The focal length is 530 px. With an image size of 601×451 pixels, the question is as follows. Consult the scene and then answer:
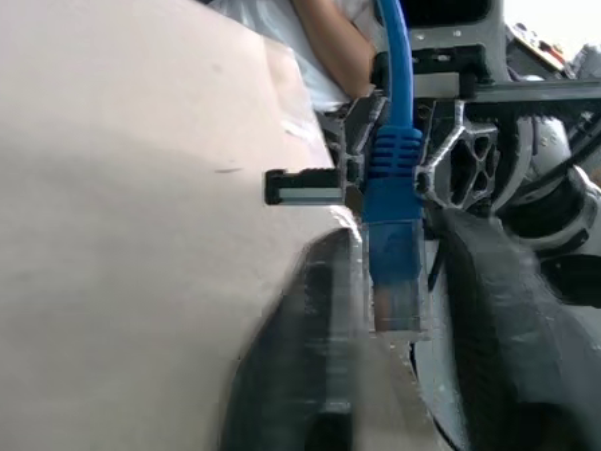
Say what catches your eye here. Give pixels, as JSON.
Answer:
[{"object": "clear plug", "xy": [395, 277]}]

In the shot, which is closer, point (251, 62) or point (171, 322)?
point (171, 322)

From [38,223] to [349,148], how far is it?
0.600 ft

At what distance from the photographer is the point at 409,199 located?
0.10 m

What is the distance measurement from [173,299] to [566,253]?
23.2 centimetres

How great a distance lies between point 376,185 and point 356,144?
27 millimetres

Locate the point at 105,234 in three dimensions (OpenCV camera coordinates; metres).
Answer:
(-0.094, 0.004, 0.264)

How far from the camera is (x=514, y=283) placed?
2.68 inches

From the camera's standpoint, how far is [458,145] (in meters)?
0.13

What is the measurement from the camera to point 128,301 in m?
0.24

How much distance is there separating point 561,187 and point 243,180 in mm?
203

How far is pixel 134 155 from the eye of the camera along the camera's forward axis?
1.062ft

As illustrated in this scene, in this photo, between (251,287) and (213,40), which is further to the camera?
(213,40)

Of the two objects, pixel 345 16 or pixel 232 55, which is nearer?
pixel 232 55

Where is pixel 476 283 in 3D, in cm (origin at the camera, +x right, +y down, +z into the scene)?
(2.4, 0.8, 7.1)

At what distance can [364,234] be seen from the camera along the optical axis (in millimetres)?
103

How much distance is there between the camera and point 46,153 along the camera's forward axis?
11.23 inches

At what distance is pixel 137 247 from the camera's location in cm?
26.9
